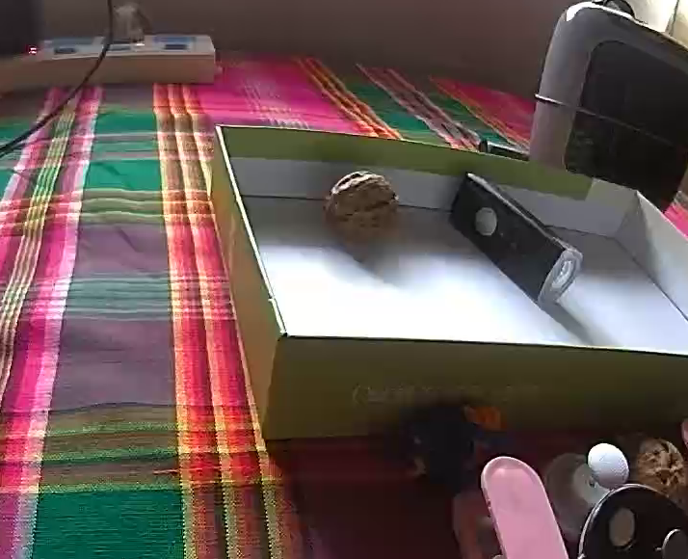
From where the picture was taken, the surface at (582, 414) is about 7.1 in away.
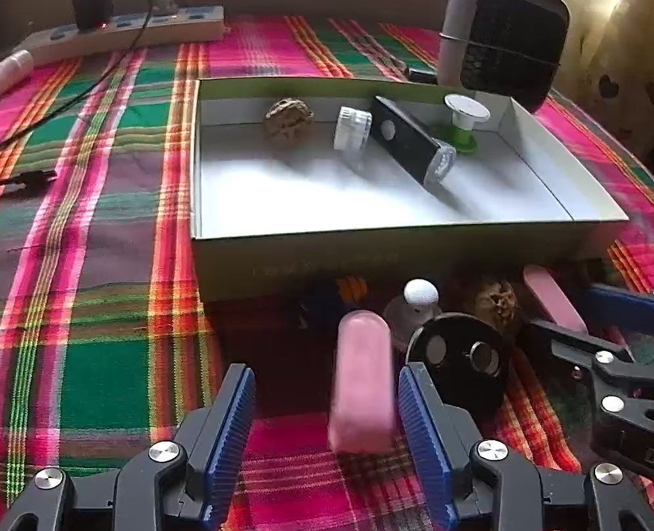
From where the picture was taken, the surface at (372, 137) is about 10.3 in away.
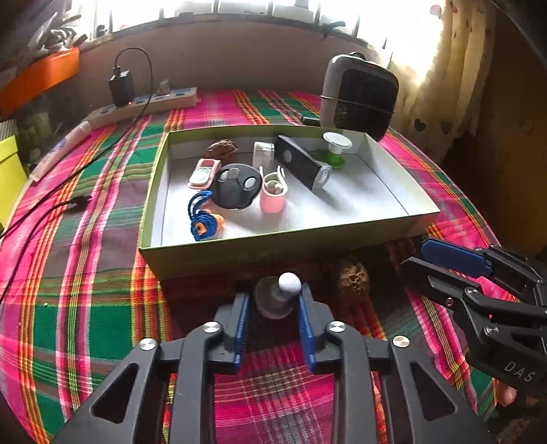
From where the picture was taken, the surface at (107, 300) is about 4.1 in away.
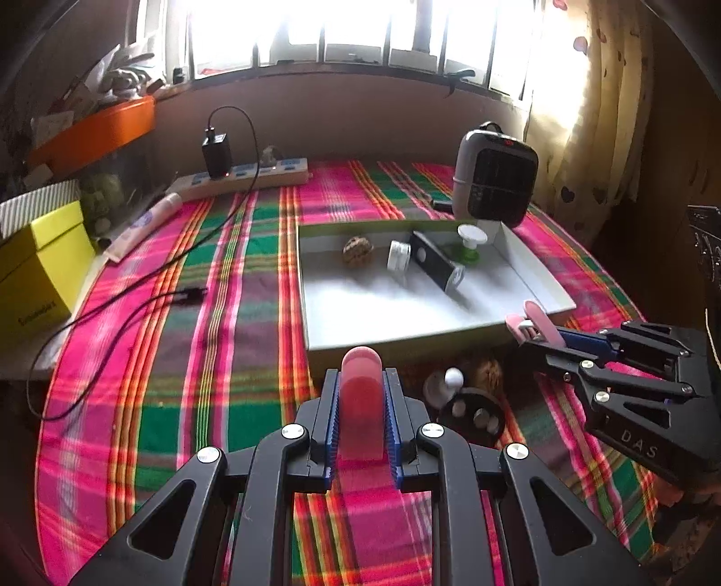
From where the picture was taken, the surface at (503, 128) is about 22.3 in away.
